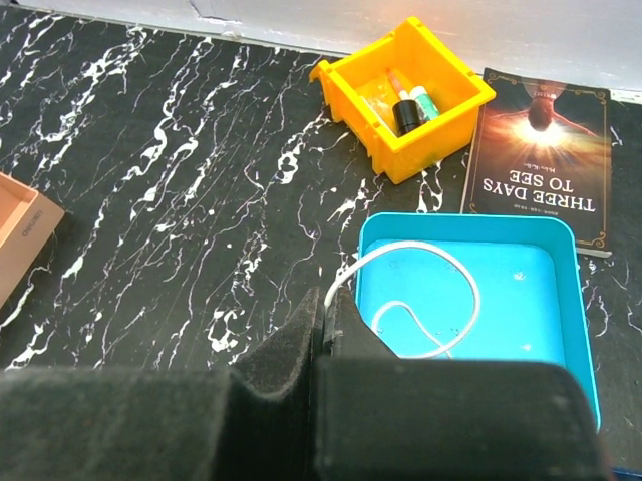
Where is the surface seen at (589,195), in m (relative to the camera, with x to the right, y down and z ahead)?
(0.270, -0.045, 0.418)

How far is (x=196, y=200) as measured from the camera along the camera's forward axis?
0.496m

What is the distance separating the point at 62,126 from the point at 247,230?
12.01 inches

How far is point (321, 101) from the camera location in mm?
534

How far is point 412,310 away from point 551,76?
33.3cm

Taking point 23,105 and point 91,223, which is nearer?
point 91,223

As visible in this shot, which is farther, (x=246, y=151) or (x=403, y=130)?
(x=246, y=151)

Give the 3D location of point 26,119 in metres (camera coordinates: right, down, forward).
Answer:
(-0.383, -0.158, 0.592)

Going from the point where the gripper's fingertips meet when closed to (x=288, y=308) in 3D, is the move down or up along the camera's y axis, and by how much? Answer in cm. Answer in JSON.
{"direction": "down", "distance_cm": 4.6}

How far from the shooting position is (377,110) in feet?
1.658

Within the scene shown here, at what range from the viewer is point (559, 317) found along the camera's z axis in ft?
1.242

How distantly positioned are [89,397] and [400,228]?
1.269 ft

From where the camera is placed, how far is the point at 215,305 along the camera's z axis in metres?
0.437

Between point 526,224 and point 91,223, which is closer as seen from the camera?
point 526,224

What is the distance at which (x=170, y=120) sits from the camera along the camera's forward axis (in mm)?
556

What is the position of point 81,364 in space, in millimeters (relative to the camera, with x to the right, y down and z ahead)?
(-229, 119, 431)

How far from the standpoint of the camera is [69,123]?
57.7 cm

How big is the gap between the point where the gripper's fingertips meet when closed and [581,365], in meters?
0.279

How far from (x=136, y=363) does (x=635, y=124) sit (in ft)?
1.898

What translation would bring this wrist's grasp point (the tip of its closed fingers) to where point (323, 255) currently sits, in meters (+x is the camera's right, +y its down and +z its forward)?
(0.001, -0.004, 0.294)

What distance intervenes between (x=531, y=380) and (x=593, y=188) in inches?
18.58

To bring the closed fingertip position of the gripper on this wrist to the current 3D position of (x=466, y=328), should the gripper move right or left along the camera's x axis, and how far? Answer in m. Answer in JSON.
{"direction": "right", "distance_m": 0.129}

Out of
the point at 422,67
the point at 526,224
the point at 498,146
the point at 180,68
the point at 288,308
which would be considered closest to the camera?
the point at 526,224

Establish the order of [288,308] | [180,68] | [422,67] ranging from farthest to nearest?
[180,68], [422,67], [288,308]

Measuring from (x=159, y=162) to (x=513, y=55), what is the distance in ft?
1.432

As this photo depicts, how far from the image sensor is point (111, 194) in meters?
0.517

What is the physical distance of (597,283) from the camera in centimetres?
38.9
